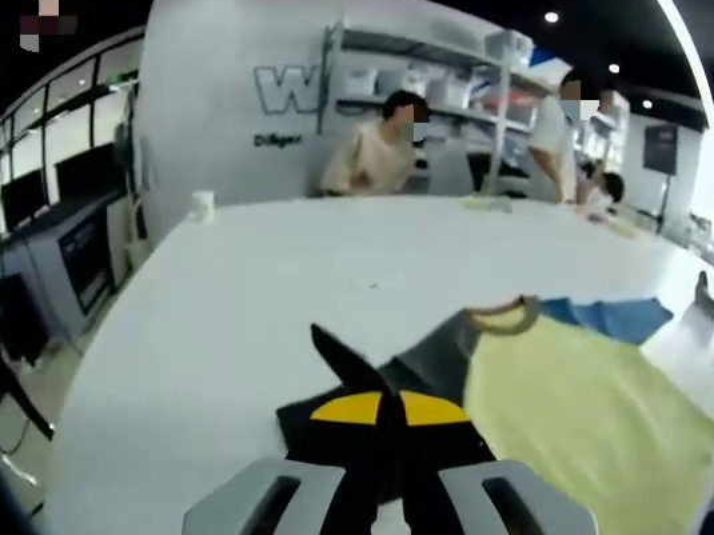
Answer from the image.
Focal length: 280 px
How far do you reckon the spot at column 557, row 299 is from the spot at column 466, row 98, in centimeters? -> Around 223.6cm.
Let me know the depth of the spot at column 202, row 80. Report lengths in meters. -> Around 1.730m.
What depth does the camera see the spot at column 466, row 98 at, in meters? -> Around 1.970m.
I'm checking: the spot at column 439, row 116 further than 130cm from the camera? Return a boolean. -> True
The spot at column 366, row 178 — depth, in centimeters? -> Around 140.5cm.
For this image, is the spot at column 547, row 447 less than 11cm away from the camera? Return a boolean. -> False
